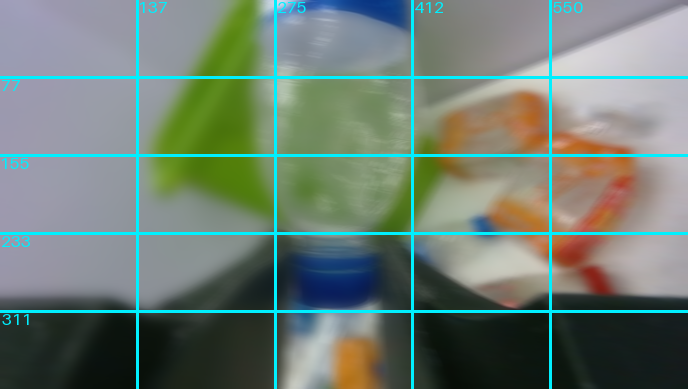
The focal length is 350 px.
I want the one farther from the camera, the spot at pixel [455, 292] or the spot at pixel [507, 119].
The spot at pixel [507, 119]

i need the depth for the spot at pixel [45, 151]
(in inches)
~25.5 inches

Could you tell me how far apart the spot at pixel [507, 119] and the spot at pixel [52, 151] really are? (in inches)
~31.0 inches

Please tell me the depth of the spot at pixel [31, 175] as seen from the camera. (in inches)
~24.7 inches

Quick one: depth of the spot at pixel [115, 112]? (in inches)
~28.9 inches

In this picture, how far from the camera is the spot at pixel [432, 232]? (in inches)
~19.8 inches

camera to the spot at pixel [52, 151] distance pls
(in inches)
~25.7 inches

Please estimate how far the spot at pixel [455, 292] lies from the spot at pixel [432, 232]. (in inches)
~17.1 inches

